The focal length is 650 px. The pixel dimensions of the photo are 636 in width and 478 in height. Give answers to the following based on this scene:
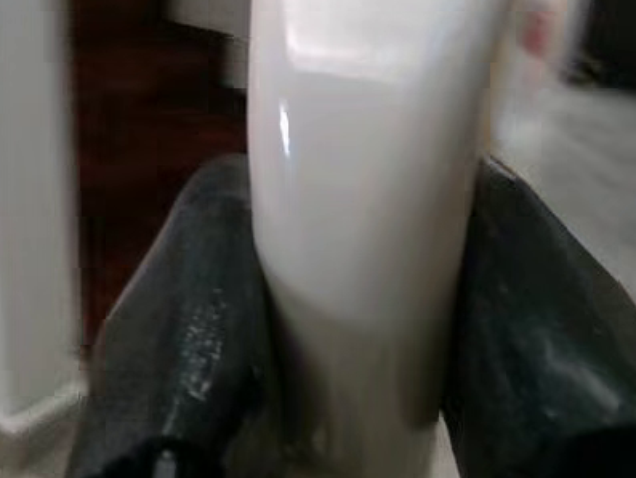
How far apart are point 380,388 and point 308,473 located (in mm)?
14

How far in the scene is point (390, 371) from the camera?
0.066m

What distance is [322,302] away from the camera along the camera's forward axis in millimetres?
62

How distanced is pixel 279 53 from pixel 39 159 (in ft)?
3.039

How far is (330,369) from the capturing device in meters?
0.065

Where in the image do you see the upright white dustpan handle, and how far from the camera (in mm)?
(378, 125), 57 mm

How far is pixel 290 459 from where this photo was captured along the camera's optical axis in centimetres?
7.0

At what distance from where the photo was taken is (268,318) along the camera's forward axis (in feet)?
0.209

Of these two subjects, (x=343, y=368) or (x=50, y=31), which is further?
(x=50, y=31)

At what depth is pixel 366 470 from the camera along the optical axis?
7.1 cm

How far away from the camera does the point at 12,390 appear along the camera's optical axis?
0.988 m

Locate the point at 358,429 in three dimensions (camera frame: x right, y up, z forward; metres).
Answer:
(0.004, -0.019, 0.068)

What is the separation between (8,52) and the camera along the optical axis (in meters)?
0.813

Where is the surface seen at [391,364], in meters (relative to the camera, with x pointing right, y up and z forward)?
(0.007, -0.012, 0.065)

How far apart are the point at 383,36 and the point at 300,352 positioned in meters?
0.031
